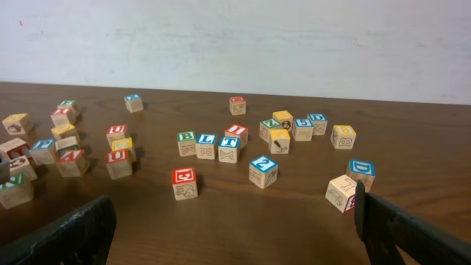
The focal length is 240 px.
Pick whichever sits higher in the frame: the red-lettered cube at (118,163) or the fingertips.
the red-lettered cube at (118,163)
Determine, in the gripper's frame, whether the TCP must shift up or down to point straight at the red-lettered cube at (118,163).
down
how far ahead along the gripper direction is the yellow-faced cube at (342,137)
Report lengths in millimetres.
around 292 mm
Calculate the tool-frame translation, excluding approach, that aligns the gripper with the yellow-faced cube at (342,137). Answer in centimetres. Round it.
right 18 cm, then down 10 cm
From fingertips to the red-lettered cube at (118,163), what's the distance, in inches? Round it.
around 12 in
